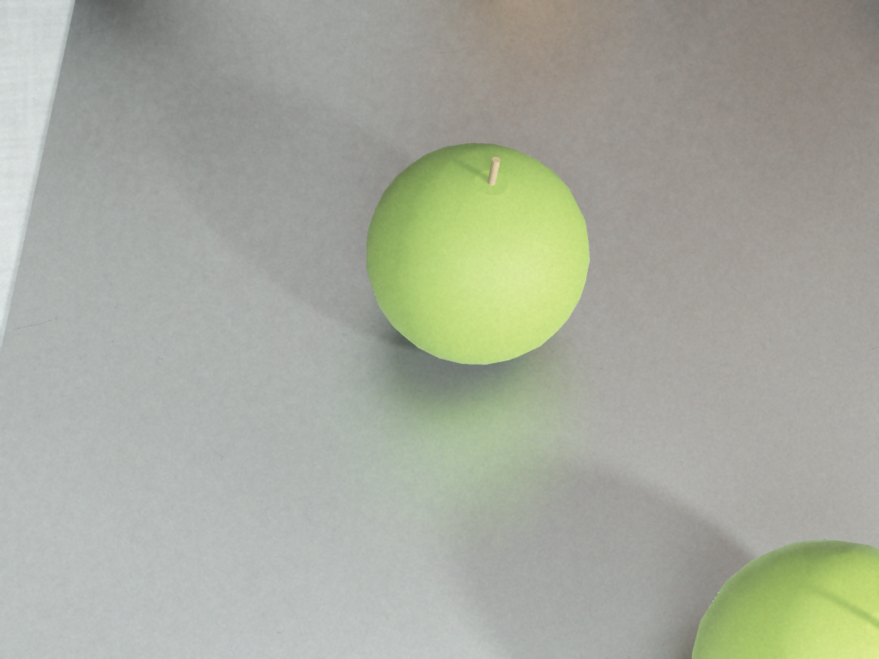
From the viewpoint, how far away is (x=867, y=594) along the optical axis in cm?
30.0

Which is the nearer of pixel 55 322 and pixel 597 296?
pixel 55 322

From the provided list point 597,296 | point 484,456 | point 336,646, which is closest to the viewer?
point 336,646

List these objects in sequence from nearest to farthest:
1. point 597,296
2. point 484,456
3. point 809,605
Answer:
point 809,605 → point 484,456 → point 597,296

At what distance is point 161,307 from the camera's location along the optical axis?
0.416 m

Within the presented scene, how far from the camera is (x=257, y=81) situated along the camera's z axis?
19.27 inches

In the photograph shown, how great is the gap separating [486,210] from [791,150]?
0.191 m

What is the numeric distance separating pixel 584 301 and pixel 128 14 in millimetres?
235

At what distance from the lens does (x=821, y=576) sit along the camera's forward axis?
306 millimetres

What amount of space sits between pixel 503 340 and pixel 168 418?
113 mm

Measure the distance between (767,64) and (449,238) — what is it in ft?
0.780

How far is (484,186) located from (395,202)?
0.098 feet

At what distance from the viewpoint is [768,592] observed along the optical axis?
0.308m

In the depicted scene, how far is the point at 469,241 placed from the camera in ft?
1.195

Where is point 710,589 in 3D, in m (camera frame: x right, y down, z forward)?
(0.085, 0.082, 0.373)

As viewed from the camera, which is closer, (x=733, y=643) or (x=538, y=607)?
(x=733, y=643)

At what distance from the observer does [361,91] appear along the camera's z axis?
19.40 inches

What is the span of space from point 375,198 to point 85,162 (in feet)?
0.366

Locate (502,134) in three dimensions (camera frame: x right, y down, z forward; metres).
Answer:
(0.026, -0.080, 0.486)

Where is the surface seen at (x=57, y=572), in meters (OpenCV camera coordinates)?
(-0.114, 0.073, 0.354)

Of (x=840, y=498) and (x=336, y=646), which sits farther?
(x=840, y=498)

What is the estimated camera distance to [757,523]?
0.389 m

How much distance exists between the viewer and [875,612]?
0.971ft
